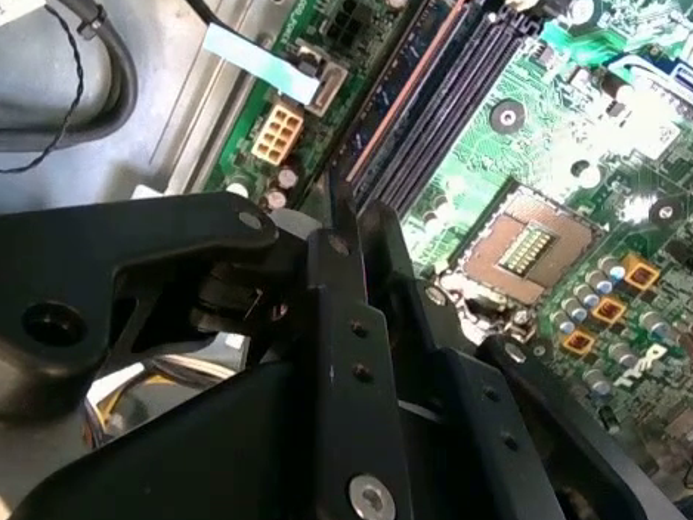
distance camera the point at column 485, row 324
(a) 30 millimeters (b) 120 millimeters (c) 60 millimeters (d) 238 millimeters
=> (d)
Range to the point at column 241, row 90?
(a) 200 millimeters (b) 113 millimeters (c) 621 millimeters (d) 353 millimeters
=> (a)
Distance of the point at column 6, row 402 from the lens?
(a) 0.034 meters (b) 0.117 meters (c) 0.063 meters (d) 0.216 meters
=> (c)
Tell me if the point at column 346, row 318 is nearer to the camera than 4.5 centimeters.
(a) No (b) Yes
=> (a)
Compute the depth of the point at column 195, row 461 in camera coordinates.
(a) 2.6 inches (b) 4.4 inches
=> (a)
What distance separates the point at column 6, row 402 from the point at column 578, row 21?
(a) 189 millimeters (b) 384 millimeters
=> (a)
